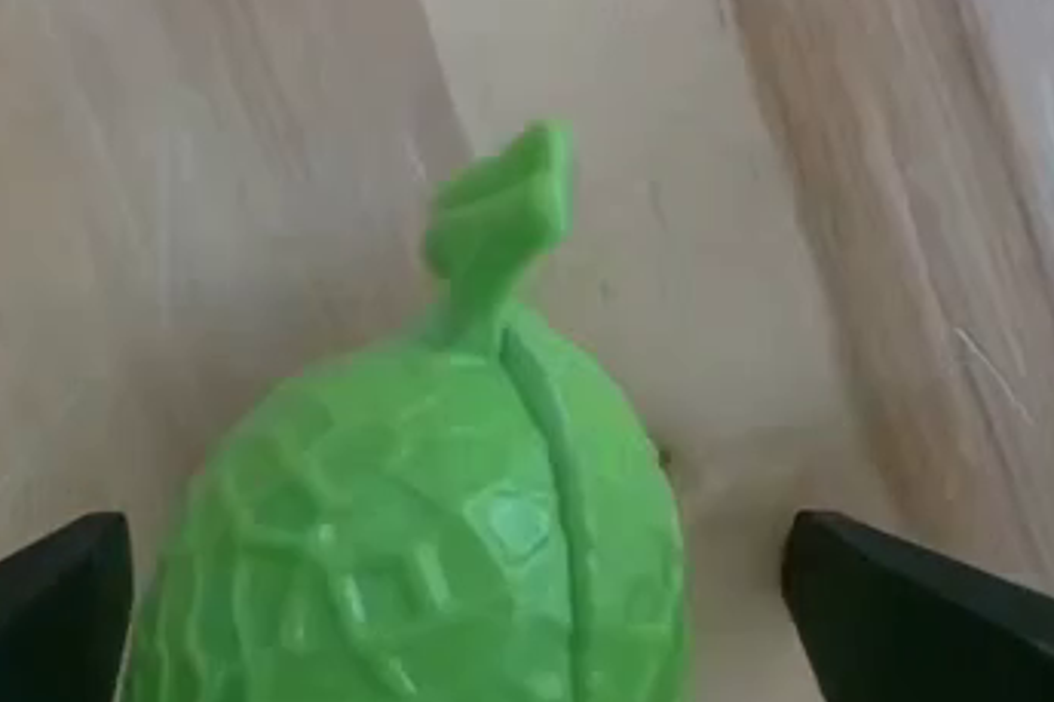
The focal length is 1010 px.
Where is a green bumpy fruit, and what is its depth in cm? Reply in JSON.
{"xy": [409, 651], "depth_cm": 7.9}
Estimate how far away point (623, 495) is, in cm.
8.6
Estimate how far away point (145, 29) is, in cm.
11.4
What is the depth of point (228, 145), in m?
0.114
